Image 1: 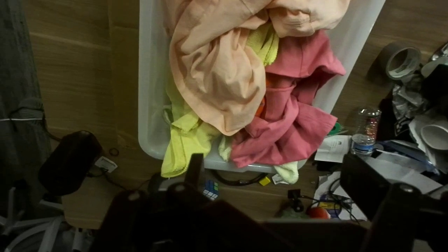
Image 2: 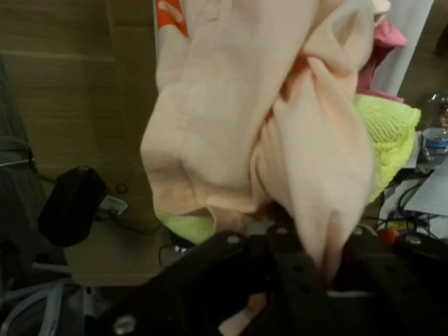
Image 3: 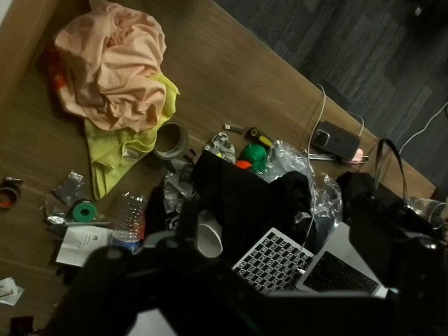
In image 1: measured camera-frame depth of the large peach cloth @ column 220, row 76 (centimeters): 31.8
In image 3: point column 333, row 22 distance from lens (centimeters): 170.9
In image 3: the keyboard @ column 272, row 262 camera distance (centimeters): 87.5
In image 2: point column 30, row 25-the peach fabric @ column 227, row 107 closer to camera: peach fabric @ column 227, row 107
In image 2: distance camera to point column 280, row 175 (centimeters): 12.4
